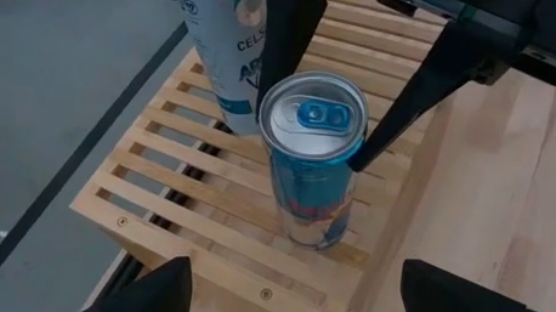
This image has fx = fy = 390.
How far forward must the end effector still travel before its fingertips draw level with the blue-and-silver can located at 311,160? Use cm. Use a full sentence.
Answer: The blue-and-silver can located at 311,160 lies ahead of the gripper tips, along the gripper axis, by 8.1 cm.
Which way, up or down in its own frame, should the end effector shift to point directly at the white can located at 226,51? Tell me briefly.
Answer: Move the gripper up.
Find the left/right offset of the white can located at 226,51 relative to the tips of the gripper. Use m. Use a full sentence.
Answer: Taken left-right from the claw, the white can located at 226,51 is located 0.041 m left.
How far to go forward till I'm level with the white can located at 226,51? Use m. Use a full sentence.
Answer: The approach depth from the fingertips to the white can located at 226,51 is about 0.192 m.
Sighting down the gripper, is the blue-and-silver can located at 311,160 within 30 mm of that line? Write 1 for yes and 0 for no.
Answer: 1
